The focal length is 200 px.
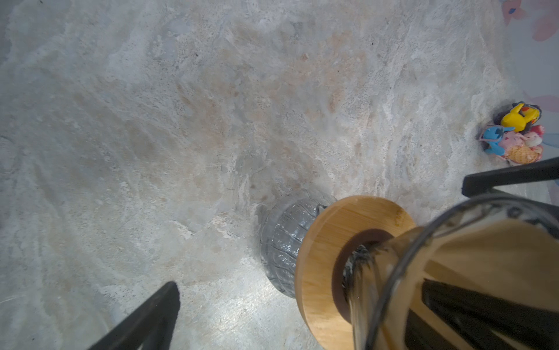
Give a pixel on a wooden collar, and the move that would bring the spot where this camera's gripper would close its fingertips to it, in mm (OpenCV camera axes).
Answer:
(326, 242), offset (32, -14, 26)

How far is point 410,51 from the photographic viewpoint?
0.278 m

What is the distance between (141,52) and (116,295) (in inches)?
8.33

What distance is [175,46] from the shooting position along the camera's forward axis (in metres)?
0.192

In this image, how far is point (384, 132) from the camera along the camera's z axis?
267 millimetres

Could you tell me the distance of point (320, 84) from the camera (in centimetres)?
23.8

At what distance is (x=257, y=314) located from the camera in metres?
0.219

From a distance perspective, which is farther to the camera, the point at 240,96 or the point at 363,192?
the point at 363,192

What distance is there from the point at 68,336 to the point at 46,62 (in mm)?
220

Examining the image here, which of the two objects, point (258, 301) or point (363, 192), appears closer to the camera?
point (258, 301)

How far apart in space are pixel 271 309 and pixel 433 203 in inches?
10.78

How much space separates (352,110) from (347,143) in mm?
41

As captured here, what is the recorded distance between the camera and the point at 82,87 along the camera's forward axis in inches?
6.75

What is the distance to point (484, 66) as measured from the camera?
0.324 metres

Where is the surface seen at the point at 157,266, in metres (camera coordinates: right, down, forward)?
(-0.114, 0.079, 0.190)

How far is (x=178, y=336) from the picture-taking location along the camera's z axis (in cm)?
19.6

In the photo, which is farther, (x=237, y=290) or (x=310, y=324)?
(x=237, y=290)

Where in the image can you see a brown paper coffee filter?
[484,251]

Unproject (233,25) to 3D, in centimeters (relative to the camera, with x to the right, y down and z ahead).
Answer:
(-4.5, -15.2, 20.8)
